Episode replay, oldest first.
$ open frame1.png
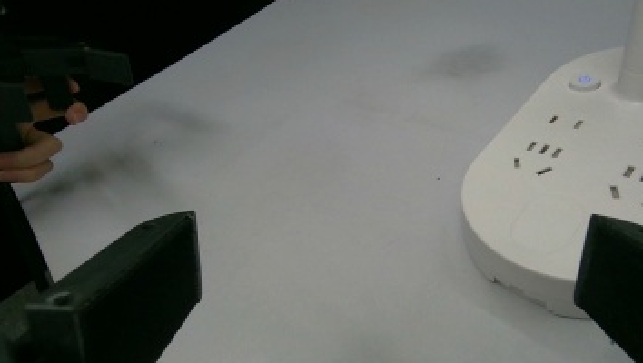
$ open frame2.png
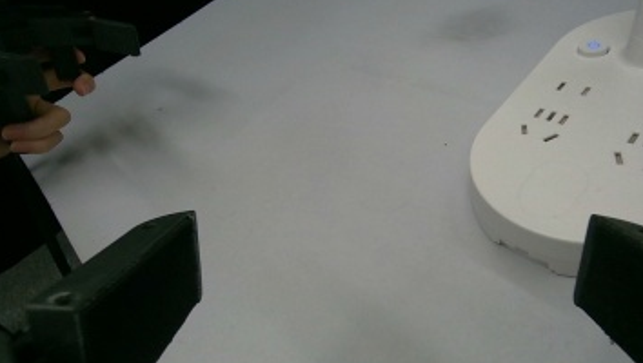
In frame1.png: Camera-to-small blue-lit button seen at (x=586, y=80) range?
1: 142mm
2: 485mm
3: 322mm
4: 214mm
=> 4
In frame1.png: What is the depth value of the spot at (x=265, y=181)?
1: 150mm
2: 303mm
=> 2
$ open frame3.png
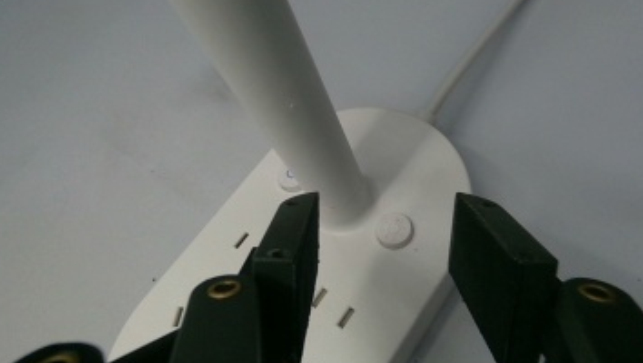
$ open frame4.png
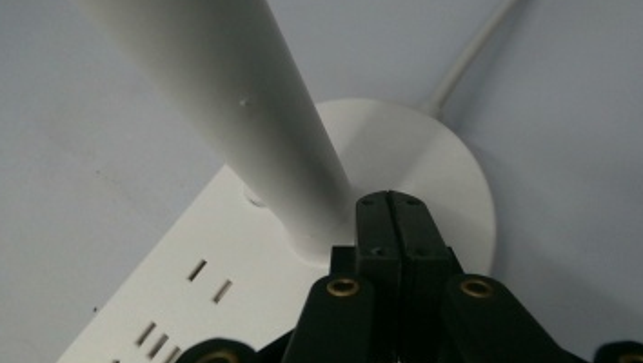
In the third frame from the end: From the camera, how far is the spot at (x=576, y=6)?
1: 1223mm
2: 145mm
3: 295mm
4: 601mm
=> 3
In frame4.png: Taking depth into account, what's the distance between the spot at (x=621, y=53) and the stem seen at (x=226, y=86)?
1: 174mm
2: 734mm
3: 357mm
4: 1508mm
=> 1
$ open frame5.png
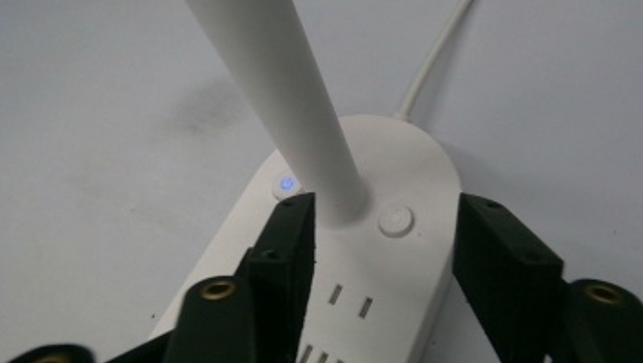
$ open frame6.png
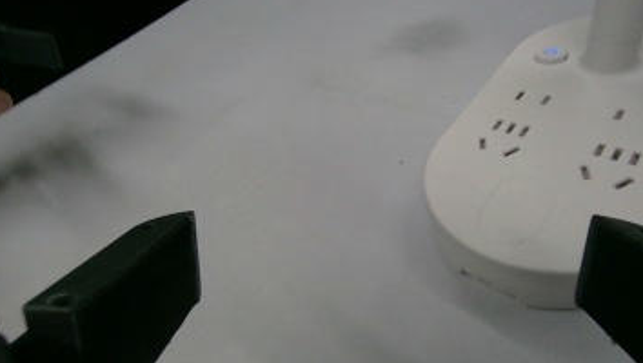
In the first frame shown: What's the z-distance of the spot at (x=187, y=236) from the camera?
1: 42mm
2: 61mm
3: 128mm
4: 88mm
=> 4
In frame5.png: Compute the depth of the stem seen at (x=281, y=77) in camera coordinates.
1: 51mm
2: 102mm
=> 2
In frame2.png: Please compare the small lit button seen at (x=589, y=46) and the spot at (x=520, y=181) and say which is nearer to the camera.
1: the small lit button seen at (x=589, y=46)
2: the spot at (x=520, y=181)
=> 2
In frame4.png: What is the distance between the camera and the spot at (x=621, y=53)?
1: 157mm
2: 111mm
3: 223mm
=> 1
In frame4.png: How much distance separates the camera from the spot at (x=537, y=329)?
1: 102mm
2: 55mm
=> 2
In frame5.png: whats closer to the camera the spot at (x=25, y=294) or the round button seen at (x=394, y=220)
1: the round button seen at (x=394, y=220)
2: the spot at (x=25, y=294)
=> 1
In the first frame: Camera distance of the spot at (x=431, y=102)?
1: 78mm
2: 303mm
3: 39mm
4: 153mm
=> 2
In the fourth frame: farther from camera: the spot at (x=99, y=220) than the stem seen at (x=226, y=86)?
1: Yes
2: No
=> 1
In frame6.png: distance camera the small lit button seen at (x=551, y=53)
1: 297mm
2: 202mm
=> 2
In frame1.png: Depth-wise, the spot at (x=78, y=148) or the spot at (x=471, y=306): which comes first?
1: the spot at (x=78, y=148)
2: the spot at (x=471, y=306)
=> 2
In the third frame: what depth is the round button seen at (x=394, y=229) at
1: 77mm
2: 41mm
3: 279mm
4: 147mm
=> 4
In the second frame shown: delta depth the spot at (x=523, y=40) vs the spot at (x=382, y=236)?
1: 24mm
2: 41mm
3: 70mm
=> 3
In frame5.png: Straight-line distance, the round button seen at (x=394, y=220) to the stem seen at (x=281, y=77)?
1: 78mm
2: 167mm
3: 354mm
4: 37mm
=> 1
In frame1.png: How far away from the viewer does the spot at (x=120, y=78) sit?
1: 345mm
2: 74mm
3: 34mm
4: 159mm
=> 1
